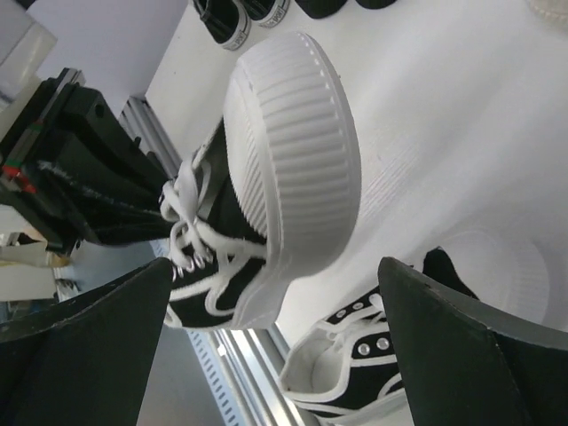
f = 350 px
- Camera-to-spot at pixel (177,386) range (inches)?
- 22.7 inches.
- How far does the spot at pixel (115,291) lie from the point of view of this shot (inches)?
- 3.9 inches.
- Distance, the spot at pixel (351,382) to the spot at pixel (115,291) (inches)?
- 9.4 inches.
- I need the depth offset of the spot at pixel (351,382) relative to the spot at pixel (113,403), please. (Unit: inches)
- 7.3 inches.
